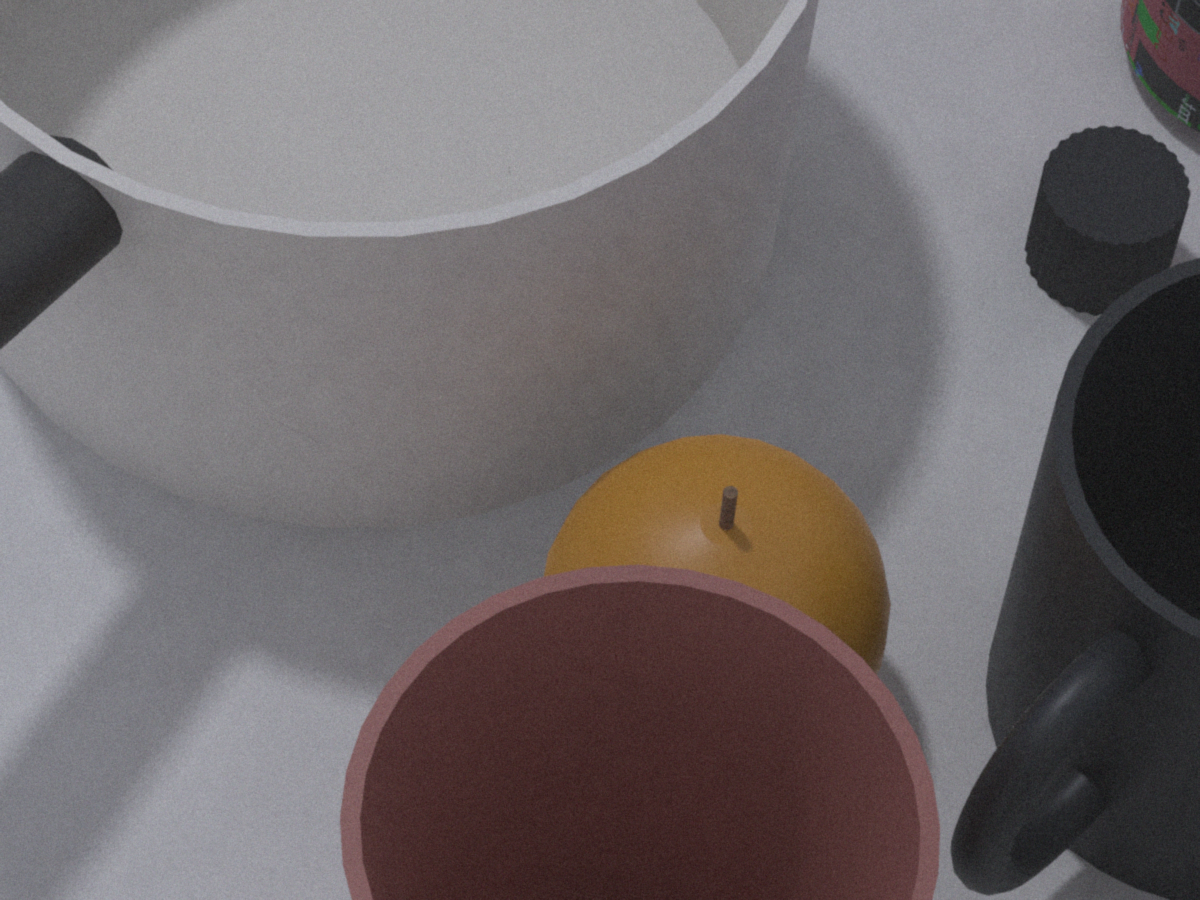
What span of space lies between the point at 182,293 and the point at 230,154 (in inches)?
4.10

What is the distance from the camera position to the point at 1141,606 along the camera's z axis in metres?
0.589

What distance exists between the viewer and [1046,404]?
711mm

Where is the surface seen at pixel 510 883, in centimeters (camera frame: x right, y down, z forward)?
(-1.5, 7.3, 62.8)

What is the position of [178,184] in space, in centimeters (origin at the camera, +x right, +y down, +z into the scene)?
(-8.2, -5.2, 72.5)

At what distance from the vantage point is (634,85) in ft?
2.439

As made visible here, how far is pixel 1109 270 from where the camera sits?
71.0 cm

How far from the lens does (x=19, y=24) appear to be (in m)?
0.745

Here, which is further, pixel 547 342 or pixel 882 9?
pixel 882 9

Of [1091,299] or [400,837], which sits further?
[1091,299]

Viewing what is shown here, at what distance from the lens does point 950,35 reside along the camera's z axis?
0.759 meters

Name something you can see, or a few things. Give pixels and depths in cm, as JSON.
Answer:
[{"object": "mug", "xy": [1104, 620], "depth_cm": 60.2}]

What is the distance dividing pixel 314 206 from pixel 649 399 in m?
0.082

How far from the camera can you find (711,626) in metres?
0.583

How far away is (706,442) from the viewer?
2.109 ft

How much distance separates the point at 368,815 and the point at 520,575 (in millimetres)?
131

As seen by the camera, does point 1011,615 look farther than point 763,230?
No

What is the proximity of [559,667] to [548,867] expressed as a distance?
5.4 cm
